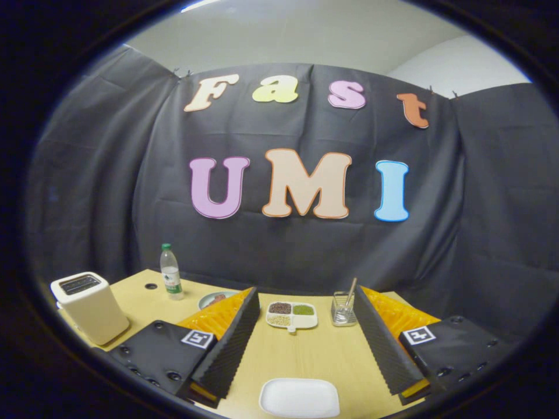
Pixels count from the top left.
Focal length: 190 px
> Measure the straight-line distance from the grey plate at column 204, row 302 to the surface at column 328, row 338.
About 42.5 cm.
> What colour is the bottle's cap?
Green
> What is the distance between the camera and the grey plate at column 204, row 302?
The camera is 55.4 cm from the grey plate at column 204, row 302.
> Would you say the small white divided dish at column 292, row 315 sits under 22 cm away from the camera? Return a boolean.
False
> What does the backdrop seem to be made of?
It seems to be made of fabric.
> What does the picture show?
A fisheye view of two gripper fingers over a table with a toaster, a bottle and dishes, in front of a dark curtain with letters on it.
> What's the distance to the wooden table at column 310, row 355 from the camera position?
Maybe 33.6 cm.
